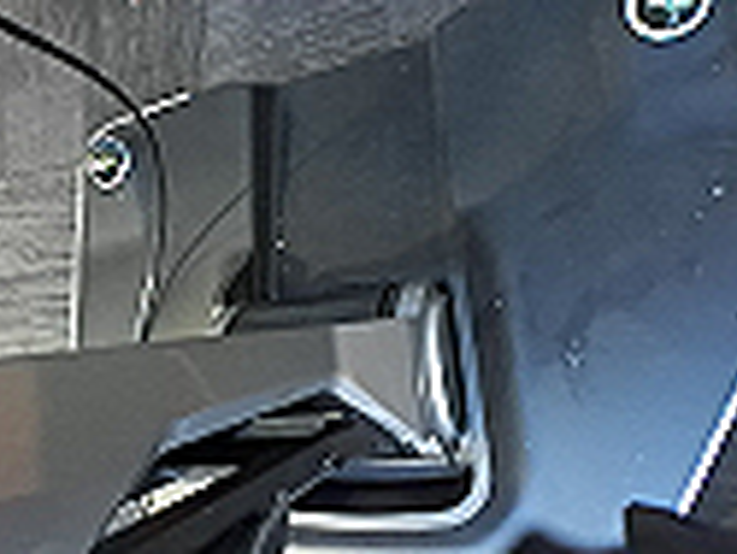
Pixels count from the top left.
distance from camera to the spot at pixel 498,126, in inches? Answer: Roughly 16.6 inches from the viewpoint.
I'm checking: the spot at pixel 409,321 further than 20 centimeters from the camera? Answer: Yes
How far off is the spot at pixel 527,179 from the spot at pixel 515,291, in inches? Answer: Straight line: 3.5 inches.
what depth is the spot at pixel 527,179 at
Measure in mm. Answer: Maybe 405 millimeters.
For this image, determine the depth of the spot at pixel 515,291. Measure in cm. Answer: Somewhere near 39.3 centimeters.
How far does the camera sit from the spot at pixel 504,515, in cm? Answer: Maybe 37.1 centimeters.
